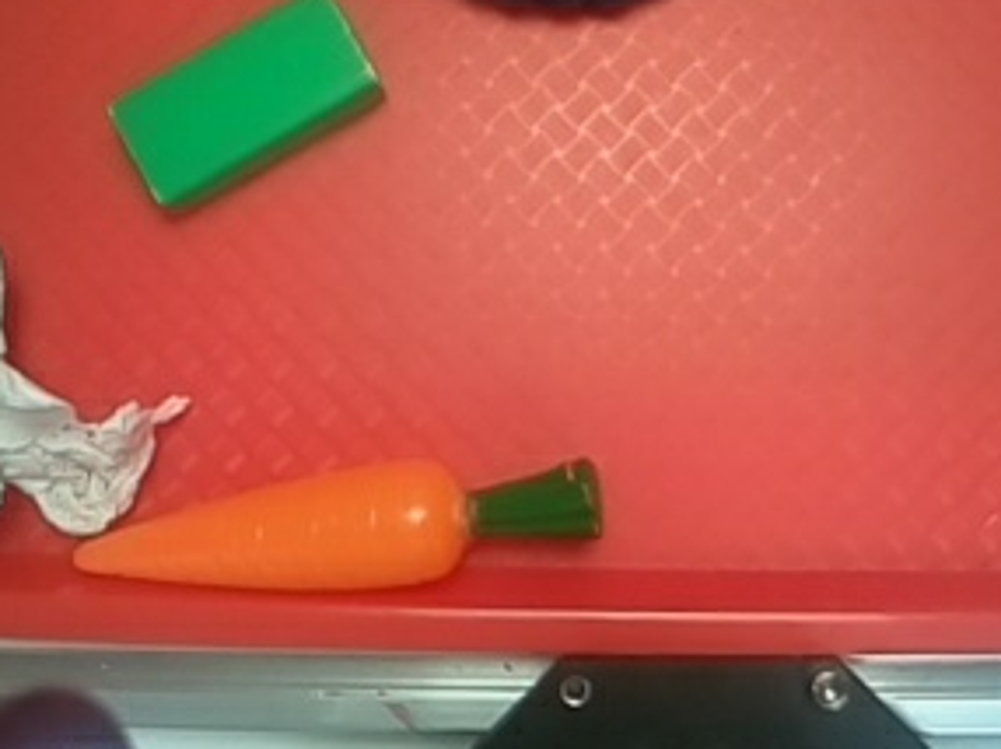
[INFO] camera range to the block: 28.1 cm
[INFO] the block real width: 3.2 cm
[INFO] the block long side: 6.2 cm
